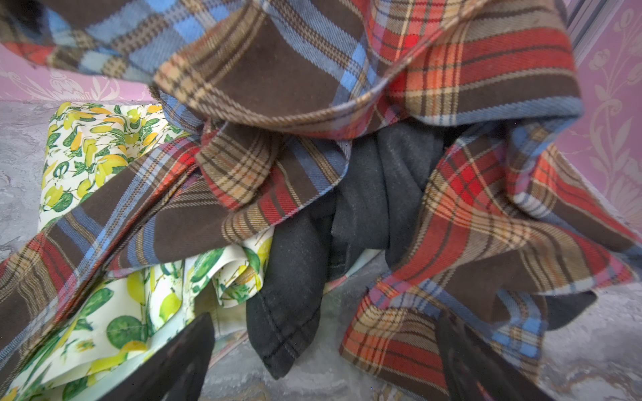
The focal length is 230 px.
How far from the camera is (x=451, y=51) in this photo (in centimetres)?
9.4

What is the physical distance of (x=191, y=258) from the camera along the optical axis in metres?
0.133

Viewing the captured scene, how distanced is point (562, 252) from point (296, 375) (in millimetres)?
161

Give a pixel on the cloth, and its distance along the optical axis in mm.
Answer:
(295, 295), 143 mm

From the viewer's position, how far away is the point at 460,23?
0.091m

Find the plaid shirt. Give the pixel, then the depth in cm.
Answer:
[277,69], 8.4 cm

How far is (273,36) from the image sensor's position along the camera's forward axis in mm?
83

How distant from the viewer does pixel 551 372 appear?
142mm

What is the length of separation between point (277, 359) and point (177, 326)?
2.59 inches

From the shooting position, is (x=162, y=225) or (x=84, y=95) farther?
(x=84, y=95)

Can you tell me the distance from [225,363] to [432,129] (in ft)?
0.616

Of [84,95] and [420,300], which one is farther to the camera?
[84,95]

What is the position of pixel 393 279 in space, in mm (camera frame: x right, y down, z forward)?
(34, 37, 108)

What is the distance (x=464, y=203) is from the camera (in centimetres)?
11.1

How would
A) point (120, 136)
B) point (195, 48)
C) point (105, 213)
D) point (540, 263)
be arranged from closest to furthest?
point (195, 48)
point (540, 263)
point (105, 213)
point (120, 136)

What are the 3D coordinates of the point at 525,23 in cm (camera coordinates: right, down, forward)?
(7.6, -6.1, 8.5)

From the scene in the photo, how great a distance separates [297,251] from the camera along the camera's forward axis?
5.64 inches

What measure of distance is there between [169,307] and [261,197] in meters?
0.093

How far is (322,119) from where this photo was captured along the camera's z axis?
8.7 cm
